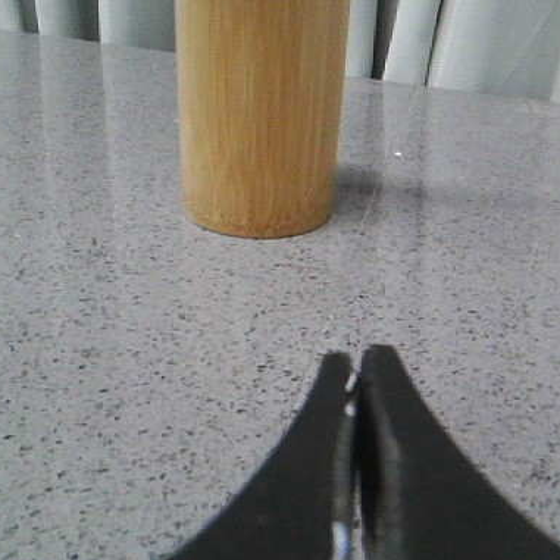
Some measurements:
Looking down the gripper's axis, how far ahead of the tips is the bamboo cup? 22.1 cm
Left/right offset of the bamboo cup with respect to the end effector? left by 4.7 cm
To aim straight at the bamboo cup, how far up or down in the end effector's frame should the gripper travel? up by 0.6 cm
